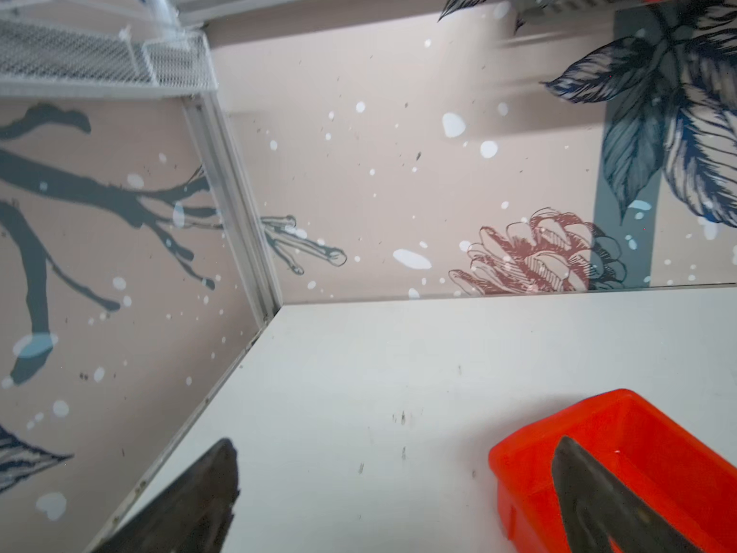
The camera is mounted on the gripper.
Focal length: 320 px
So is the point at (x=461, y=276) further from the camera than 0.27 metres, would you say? yes
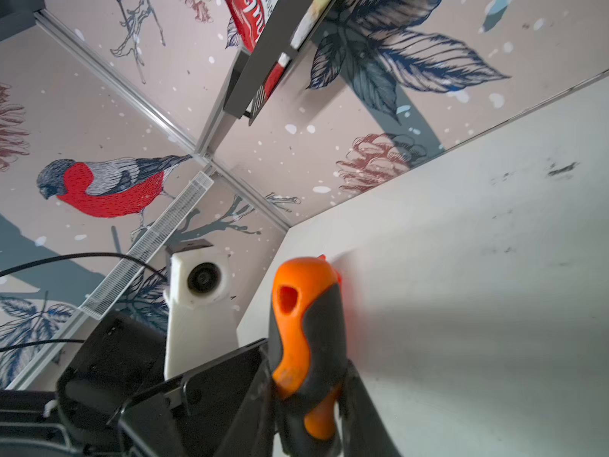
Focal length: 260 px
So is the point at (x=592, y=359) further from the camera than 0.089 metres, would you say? yes
